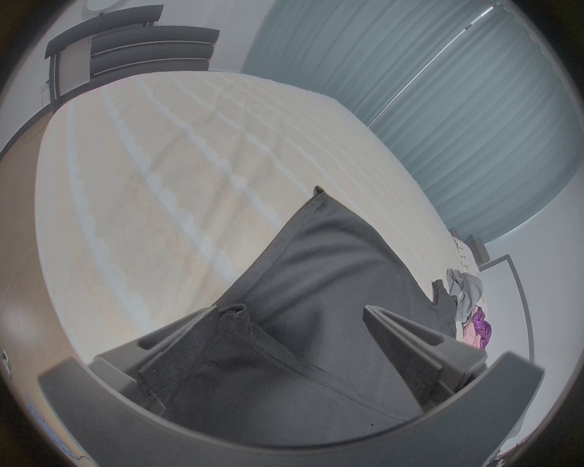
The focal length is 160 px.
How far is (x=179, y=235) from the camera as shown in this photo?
0.396 ft

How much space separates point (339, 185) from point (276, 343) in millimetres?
264

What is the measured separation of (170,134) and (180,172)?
0.250 feet

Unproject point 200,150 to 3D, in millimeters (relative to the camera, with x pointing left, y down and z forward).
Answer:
(115, -106, 168)

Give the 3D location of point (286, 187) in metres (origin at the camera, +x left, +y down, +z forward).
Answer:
(0.007, -0.062, 0.209)

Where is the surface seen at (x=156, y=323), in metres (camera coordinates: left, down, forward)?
(0.100, 0.066, 0.085)

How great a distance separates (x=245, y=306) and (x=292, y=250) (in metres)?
0.074

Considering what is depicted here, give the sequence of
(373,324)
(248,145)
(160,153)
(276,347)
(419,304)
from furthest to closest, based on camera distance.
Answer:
(419,304) → (248,145) → (160,153) → (276,347) → (373,324)

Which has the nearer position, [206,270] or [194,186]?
[206,270]

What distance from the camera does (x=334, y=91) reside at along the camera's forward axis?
1.101 meters

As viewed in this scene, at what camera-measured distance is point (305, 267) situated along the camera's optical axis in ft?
0.538

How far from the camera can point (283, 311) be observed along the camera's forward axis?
0.430ft

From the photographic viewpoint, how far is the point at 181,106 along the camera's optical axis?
0.186 m

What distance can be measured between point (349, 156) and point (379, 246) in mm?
267

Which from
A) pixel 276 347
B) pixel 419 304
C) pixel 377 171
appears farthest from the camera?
pixel 377 171

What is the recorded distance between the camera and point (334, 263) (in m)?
0.185

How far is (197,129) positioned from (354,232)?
276 millimetres

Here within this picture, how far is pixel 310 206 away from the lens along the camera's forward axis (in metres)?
0.208

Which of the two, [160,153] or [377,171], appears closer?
[160,153]

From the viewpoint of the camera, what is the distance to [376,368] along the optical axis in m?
0.145

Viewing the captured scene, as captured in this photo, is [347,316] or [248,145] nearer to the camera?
[347,316]

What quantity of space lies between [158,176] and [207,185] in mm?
55

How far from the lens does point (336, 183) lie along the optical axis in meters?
0.280
